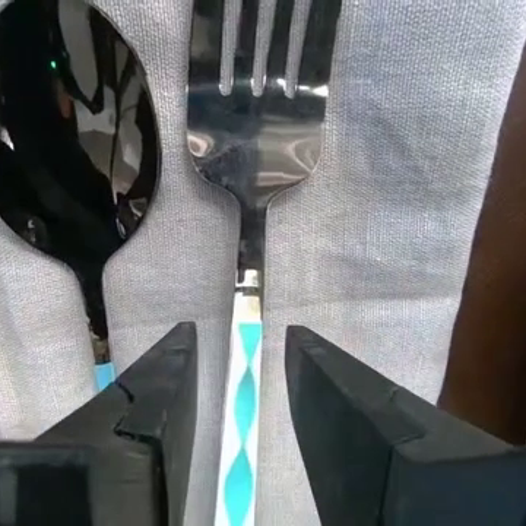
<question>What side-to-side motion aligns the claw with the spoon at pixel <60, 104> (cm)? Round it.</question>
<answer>4 centimeters left</answer>
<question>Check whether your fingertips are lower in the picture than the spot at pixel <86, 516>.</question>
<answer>Nope</answer>
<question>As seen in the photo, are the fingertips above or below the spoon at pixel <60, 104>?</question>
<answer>Below</answer>
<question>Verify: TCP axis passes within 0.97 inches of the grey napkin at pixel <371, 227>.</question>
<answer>Nope</answer>
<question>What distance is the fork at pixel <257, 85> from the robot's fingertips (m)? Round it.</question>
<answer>0.06 meters</answer>
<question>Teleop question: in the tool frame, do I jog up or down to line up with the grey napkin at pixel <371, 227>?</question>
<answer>Up</answer>
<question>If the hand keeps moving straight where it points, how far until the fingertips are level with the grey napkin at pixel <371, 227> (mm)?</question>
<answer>7 millimeters</answer>
